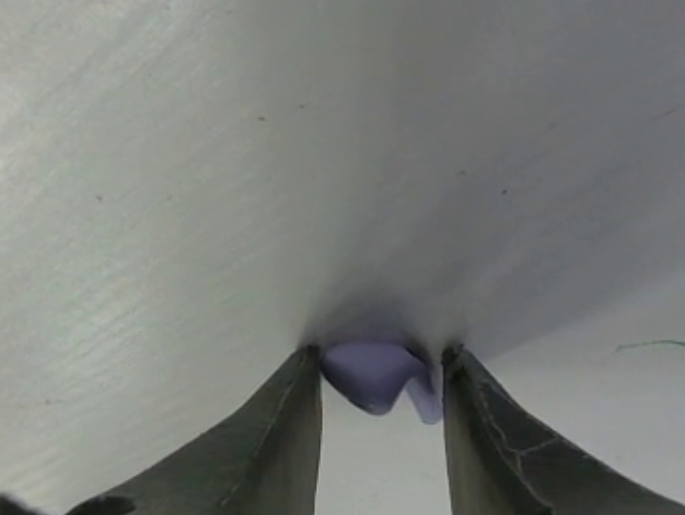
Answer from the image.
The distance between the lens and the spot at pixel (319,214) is 5 in.
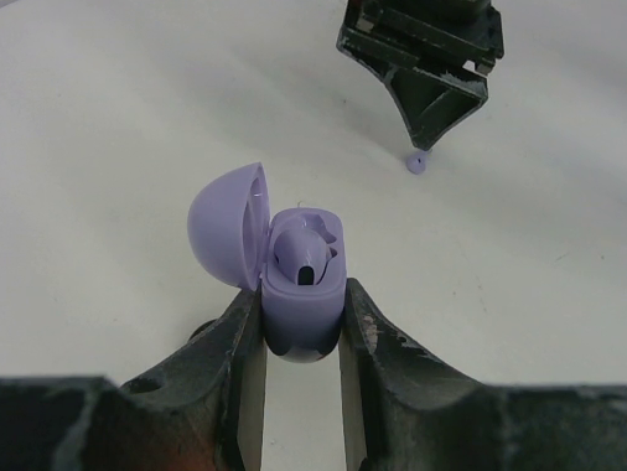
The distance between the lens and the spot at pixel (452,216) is 15 in.
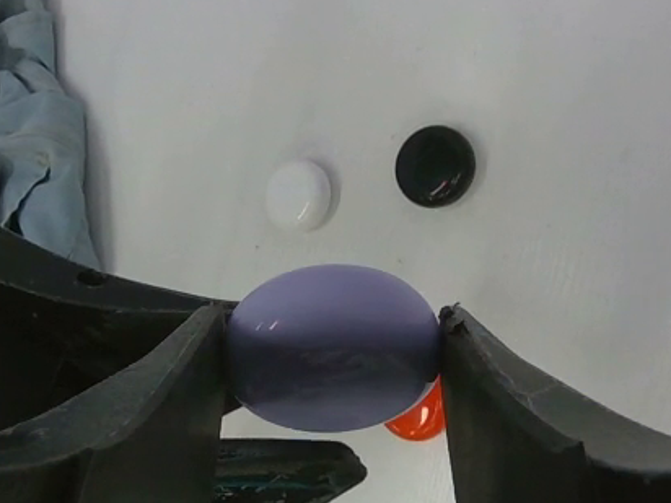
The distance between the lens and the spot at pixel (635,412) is 12 in.
